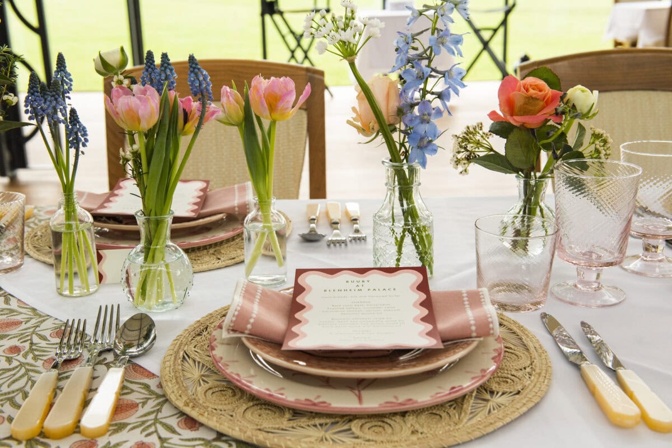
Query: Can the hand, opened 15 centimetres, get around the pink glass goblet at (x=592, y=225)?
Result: Yes.
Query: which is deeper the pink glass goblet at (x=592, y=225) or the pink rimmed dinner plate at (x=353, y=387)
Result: The pink glass goblet.
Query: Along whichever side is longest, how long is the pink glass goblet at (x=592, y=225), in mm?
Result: 158 millimetres.
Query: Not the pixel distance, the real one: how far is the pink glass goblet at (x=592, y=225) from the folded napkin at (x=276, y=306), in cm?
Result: 36.2 centimetres.
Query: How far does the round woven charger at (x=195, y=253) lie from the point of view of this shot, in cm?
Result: 125.8 centimetres.
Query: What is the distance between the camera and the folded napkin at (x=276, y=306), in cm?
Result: 100.5 centimetres.
